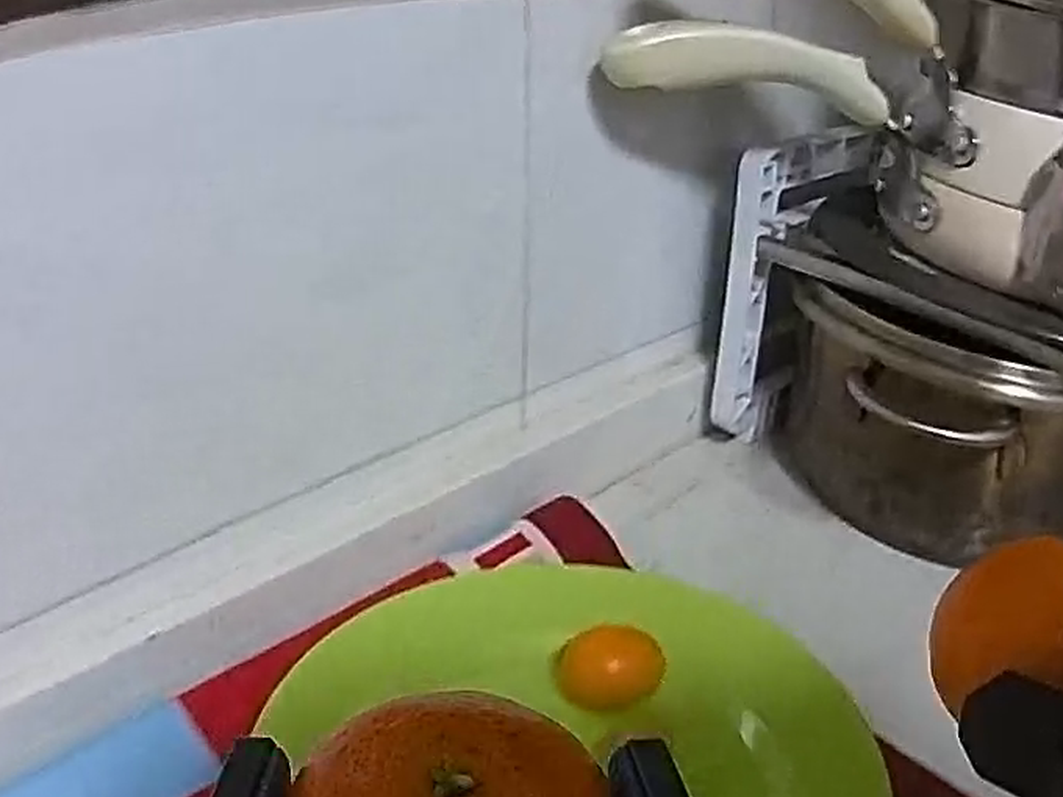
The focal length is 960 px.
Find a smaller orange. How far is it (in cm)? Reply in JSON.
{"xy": [610, 666], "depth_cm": 34.0}
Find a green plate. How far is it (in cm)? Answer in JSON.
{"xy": [774, 750], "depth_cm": 32.4}
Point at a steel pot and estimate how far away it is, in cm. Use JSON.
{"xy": [1045, 447], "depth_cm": 37.2}
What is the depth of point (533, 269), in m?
0.407
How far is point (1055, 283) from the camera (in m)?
0.342
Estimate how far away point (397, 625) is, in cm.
37.4
